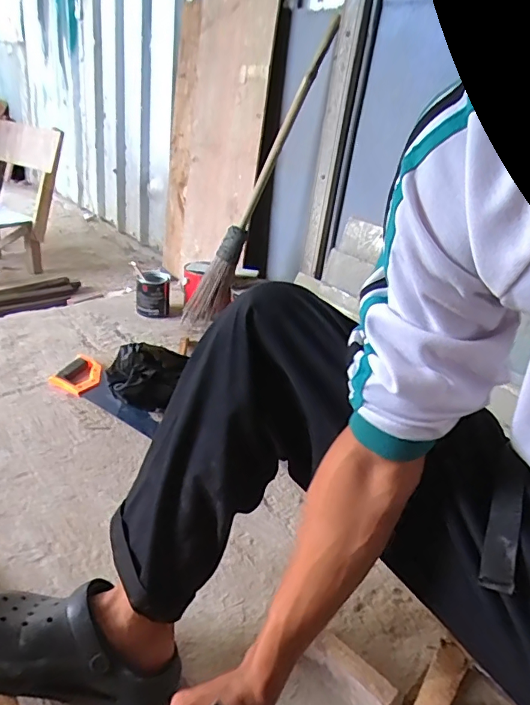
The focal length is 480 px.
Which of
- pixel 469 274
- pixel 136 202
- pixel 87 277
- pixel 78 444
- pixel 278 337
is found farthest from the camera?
pixel 136 202

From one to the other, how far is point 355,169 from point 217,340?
986 mm

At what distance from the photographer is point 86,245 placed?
2.396m

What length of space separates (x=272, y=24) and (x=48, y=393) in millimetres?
1335

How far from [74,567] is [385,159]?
4.020ft

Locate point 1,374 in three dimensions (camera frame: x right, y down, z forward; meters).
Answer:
(-0.655, 0.054, 1.192)

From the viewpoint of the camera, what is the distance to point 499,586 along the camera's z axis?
14.98 inches

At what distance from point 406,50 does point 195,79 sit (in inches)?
39.14

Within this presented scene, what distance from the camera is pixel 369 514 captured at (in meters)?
0.419

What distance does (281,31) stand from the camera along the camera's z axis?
1.513 meters

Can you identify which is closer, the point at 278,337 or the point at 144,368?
the point at 278,337

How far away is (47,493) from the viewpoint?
87.9 centimetres

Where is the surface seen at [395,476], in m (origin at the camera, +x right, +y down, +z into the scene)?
(0.111, 0.106, 0.407)

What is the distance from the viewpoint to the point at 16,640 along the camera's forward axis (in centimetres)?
54.0

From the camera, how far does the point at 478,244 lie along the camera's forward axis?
0.872 feet

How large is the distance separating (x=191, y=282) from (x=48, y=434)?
739 mm

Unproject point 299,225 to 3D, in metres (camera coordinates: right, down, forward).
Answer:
(0.113, -0.417, 1.572)

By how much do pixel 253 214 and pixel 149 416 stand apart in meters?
0.709

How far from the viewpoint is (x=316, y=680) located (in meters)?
0.635

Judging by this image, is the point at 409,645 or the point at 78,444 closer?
the point at 409,645

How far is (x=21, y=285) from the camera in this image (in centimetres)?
168.8

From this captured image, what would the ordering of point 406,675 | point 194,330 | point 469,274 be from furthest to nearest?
point 194,330
point 406,675
point 469,274

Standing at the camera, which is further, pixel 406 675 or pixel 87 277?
pixel 87 277
